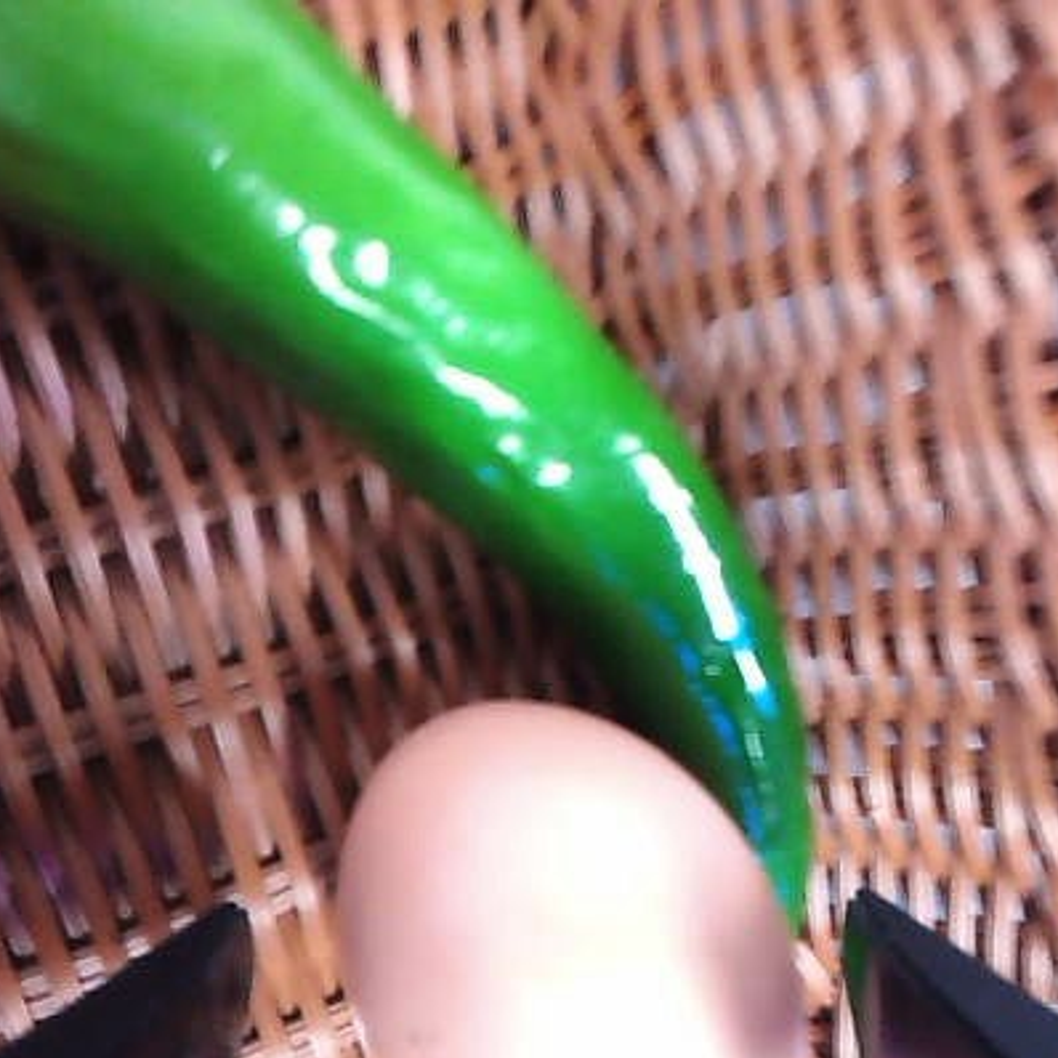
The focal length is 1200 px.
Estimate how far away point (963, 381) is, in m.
0.126
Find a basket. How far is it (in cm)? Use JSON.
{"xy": [102, 623], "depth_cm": 12.9}
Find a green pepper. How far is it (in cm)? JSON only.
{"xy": [198, 139], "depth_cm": 9.7}
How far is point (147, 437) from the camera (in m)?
0.128
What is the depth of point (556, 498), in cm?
11.9
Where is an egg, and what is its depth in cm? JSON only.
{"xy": [570, 968], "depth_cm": 11.2}
